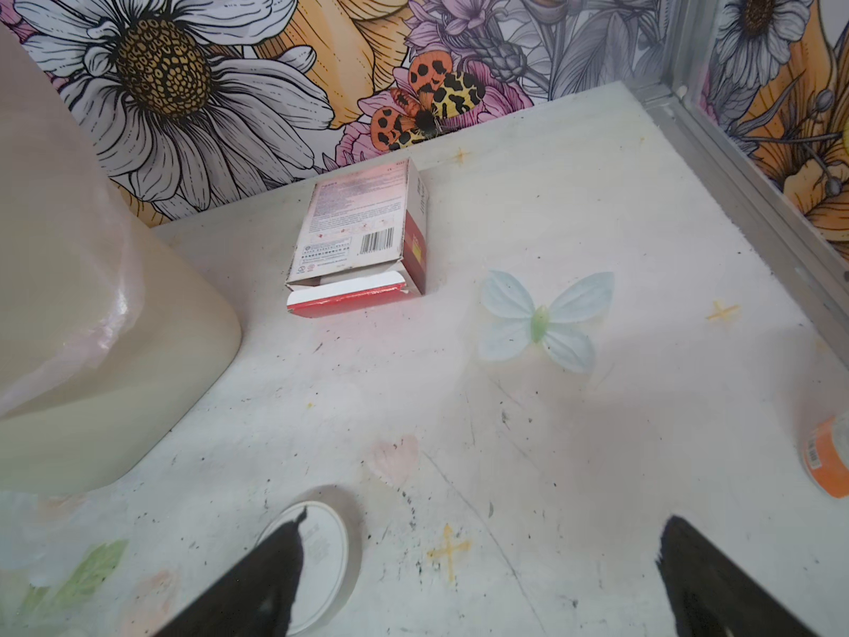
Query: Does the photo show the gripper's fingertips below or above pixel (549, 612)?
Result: above
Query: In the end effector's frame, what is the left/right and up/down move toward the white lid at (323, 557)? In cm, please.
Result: left: 9.1, down: 11.3
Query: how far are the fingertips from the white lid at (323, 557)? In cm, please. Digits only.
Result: 16.0
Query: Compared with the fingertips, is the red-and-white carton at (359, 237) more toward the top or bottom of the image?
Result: top
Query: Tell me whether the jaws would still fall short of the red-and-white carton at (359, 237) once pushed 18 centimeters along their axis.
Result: yes
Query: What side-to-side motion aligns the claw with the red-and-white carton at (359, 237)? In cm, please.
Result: left: 10.5
